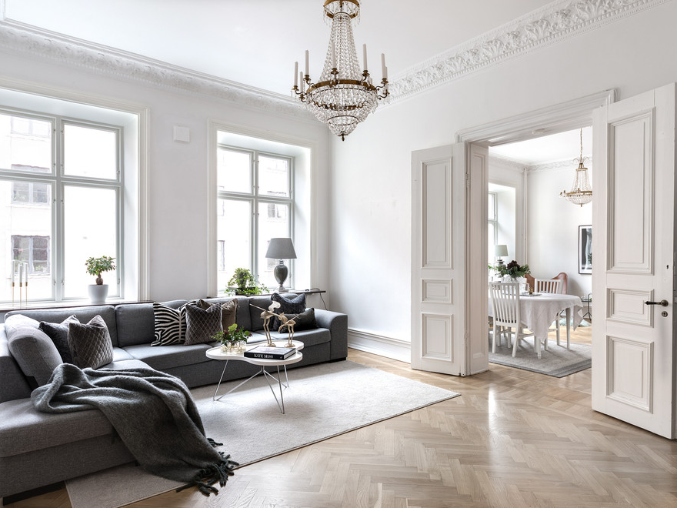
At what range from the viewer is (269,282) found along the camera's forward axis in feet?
20.6

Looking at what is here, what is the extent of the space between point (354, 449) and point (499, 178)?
22.8ft

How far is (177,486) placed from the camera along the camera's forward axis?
7.98 feet

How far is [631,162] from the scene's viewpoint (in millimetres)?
3159

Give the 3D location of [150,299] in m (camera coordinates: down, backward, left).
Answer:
(0.50, -4.90, 2.10)

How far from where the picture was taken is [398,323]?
5.50 meters

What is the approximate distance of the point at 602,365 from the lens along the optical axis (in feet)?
11.1

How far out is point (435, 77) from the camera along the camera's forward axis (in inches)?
191

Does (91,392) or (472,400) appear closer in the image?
(91,392)

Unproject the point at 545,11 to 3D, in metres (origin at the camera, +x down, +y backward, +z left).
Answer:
(-2.07, -3.66, -1.77)

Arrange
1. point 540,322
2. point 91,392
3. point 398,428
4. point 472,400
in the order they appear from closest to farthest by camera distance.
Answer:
point 91,392
point 398,428
point 472,400
point 540,322

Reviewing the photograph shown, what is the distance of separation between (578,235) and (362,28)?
633cm

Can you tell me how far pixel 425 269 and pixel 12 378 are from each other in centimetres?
368

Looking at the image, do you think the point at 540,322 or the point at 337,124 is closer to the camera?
the point at 337,124

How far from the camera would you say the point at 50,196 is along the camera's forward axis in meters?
4.70

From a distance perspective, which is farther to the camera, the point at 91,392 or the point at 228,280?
the point at 228,280

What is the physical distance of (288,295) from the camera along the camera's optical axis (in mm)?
5518

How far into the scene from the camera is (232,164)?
19.8ft

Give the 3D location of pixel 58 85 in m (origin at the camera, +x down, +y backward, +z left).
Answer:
(-1.70, -4.44, 2.82)

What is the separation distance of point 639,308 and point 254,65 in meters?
4.39

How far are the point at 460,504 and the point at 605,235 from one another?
2.33 meters

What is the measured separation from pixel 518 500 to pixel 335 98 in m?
2.71

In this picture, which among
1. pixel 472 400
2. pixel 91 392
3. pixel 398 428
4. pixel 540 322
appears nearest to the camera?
pixel 91 392
